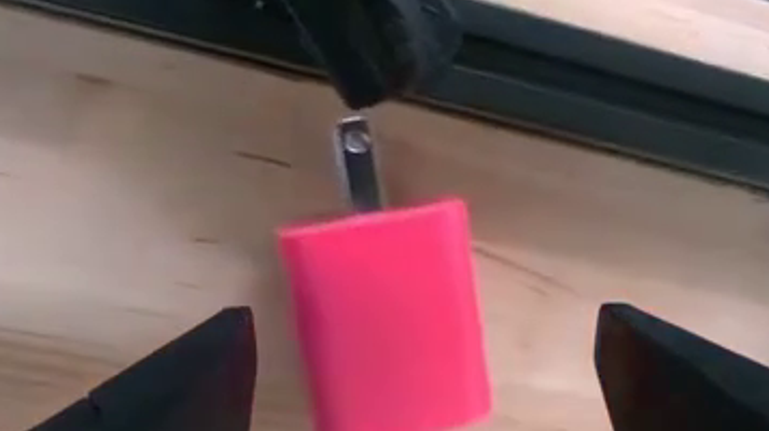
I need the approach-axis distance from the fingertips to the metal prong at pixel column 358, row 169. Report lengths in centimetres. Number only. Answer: 3.8
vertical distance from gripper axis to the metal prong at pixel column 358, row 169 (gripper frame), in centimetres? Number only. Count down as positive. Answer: -1.5
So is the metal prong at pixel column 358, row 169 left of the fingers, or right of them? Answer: left
